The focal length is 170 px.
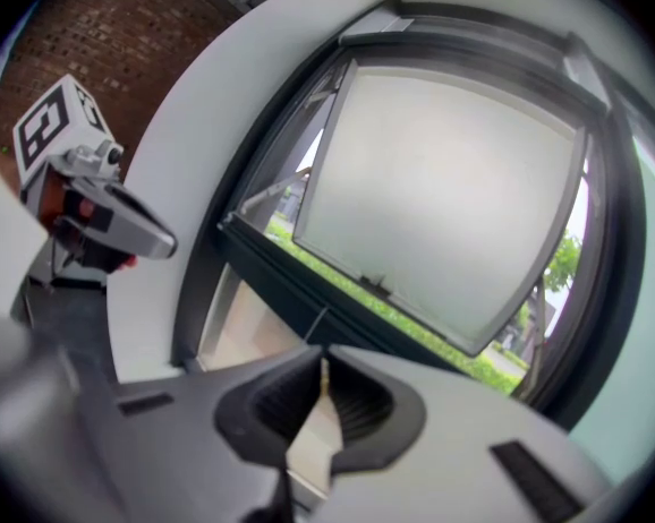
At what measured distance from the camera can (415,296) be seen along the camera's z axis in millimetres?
504

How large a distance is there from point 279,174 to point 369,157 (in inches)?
12.41

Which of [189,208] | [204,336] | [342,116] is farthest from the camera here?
[204,336]

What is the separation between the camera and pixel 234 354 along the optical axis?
692mm

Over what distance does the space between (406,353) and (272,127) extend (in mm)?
626

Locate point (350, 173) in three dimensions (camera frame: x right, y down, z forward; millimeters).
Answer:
(83, -310, 563)

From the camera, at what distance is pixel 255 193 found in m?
0.500

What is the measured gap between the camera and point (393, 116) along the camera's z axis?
0.435 meters

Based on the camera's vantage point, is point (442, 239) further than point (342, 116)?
No

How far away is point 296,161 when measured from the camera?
1.890ft

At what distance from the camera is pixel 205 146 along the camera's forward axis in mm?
346

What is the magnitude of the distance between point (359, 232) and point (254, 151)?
425 millimetres

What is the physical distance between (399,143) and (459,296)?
50.0 cm

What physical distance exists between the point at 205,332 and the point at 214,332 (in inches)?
2.44

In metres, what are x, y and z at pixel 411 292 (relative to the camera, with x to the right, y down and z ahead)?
(0.270, 0.099, 0.509)

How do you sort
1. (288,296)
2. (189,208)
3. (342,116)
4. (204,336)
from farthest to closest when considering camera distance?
(204,336) → (342,116) → (189,208) → (288,296)

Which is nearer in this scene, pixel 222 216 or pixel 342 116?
pixel 222 216

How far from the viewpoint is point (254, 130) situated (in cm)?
40.6

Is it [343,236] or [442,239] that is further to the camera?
[343,236]

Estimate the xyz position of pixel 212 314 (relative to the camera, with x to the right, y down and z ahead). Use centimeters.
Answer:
(-46.3, 21.1, 59.1)

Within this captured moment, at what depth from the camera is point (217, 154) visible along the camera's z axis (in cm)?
38.3

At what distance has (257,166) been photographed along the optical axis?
0.431m

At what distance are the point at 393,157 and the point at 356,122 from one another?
0.660 feet
